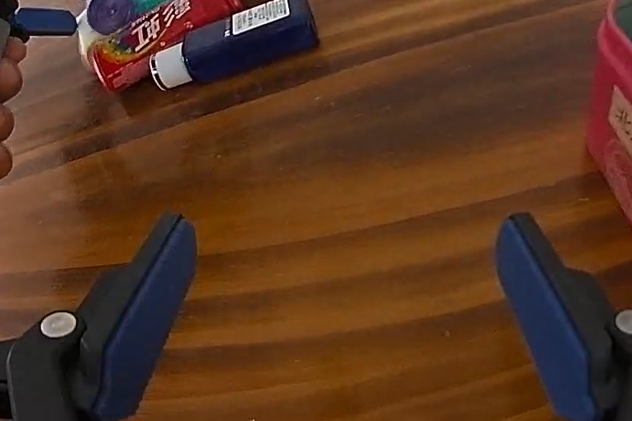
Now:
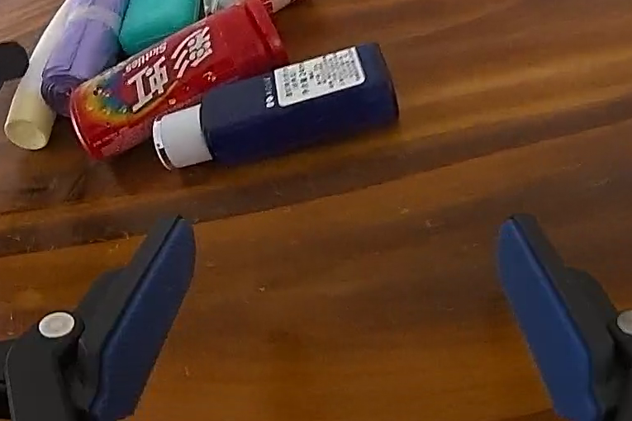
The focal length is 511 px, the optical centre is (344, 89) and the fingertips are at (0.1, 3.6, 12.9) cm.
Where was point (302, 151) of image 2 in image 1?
[254, 69]
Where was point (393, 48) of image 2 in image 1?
[323, 0]
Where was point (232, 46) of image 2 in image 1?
[205, 5]
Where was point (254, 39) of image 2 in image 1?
[220, 0]
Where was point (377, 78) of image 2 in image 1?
[300, 12]
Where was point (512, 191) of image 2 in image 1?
[394, 80]
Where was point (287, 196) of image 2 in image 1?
[242, 98]
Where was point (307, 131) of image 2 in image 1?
[256, 54]
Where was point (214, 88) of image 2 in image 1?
[191, 31]
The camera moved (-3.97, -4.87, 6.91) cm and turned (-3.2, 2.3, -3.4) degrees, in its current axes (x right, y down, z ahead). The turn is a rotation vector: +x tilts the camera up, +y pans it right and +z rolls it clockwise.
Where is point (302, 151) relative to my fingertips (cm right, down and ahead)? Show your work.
Same point in image 1: (254, 69)
Lens distortion: small
Corrected for the turn = (254, 69) rotated by (3.2, -2.3, 3.4) degrees = (235, 34)
Shift in y = 34 - 151 = -117 px
Pixels from centre = 34 - 89 = -55 px
Depth = (focal length * move down - pixels from centre * move ahead) / shift = (511 * (-4.87) - (-55) * 6.91) / (-117) = (-2488.57 - (-380.05)) / (-117) = -2108.52 / (-117) = 18.0 cm
Right of the camera = (x - centre x) * depth / focal length = (302 - 344) * 18.0 / 511 = -1.5 cm
Down from the camera = (y - centre y) * depth / focal length = (151 - 89) * 18.0 / 511 = 2.2 cm
From the fingertips = (right, down, depth) - fingertips = (-1.5, 2.2, 18.0) - (0.1, 3.6, 12.9) = (-1.6, -1.4, 5.1) cm
Is that point where the fingertips would close? no
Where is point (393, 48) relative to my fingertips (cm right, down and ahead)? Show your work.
Same point in image 1: (323, 0)
Lens distortion: small
Corrected for the turn = (323, 0) rotated by (3.2, -2.3, 3.4) degrees = (308, -32)
Shift in x = 308 - 393 = -85 px
Pixels from centre = 308 - 344 = -36 px
Depth = (focal length * move right - pixels from centre * move ahead) / shift = (511 * (-3.97) - (-36) * 6.91) / (-85) = (-2028.67 - (-248.76)) / (-85) = -1779.91 / (-85) = 20.9 cm
Right of the camera = (x - centre x) * depth / focal length = (393 - 344) * 20.9 / 511 = 2.0 cm
Down from the camera = (y - centre y) * depth / focal length = (48 - 89) * 20.9 / 511 = -1.7 cm
From the fingertips = (right, down, depth) - fingertips = (2.0, -1.7, 20.9) - (0.1, 3.6, 12.9) = (1.9, -5.3, 8.0) cm
Is that point where the fingertips would close? no
